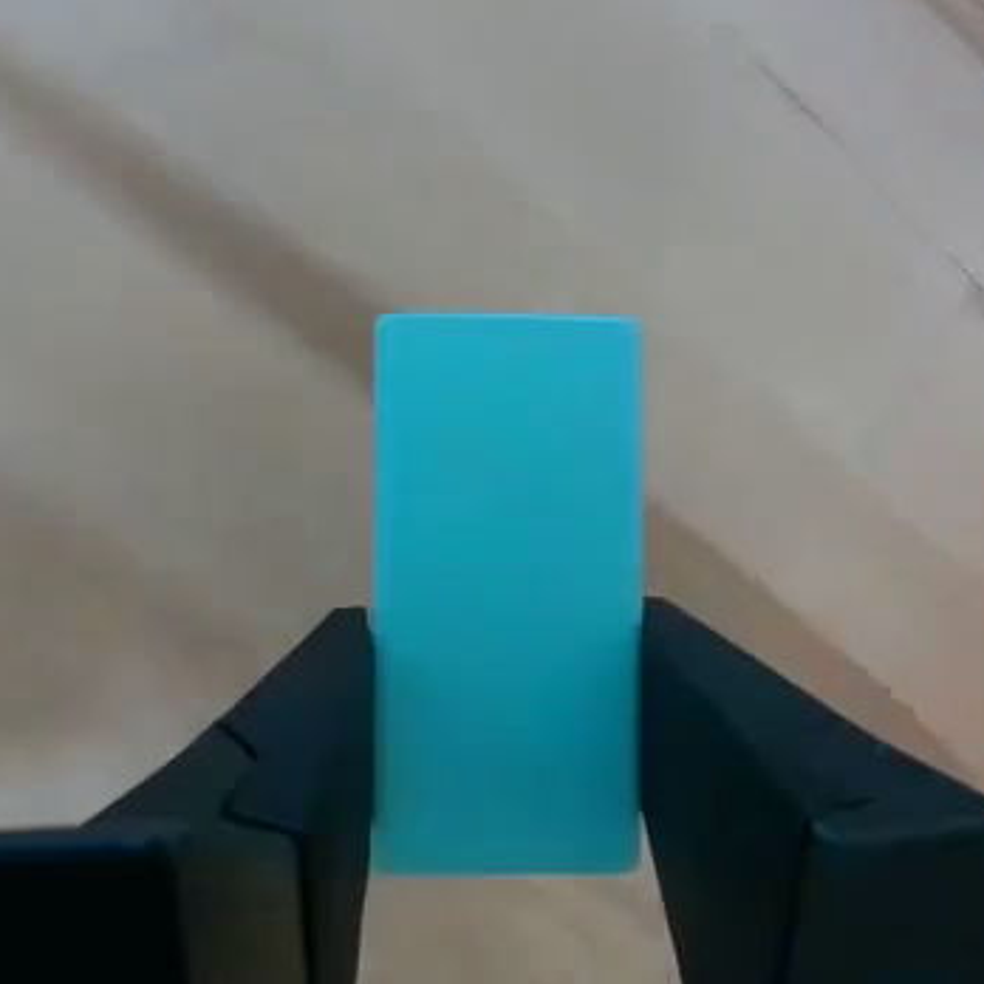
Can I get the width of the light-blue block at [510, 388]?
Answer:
about 2.8 centimetres
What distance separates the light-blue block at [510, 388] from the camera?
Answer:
about 9.9 centimetres
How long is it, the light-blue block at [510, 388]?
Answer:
about 6.0 centimetres
